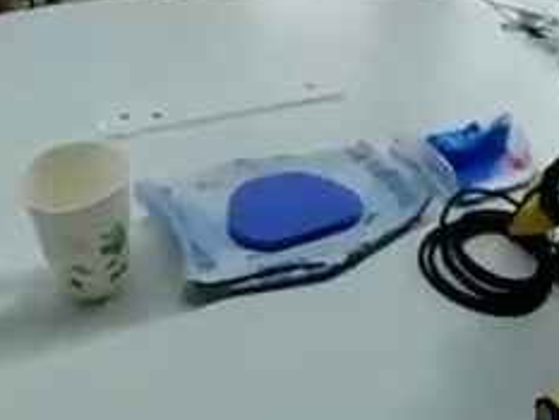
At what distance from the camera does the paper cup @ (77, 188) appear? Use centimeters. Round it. Approximately 31 centimeters.
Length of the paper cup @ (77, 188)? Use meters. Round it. My estimate is 0.09 meters.
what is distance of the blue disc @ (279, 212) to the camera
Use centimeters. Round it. Close to 37 centimeters.
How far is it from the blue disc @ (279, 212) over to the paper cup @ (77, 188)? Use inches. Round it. Roughly 6 inches.
